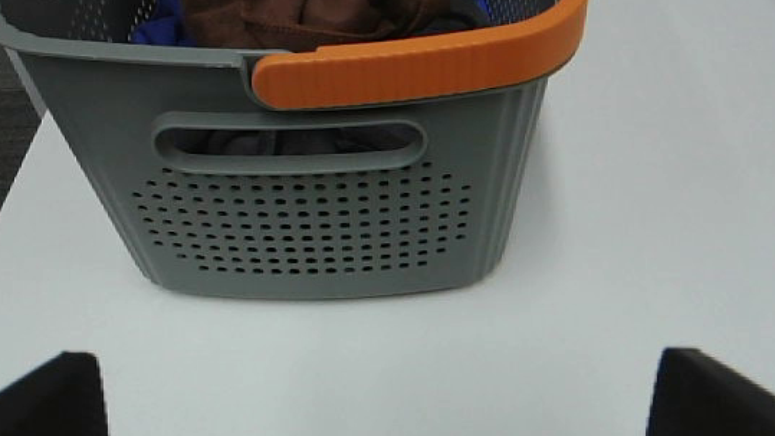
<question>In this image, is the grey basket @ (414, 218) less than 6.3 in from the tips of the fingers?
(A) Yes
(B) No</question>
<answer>B</answer>
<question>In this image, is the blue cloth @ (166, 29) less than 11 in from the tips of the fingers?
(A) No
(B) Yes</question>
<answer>A</answer>
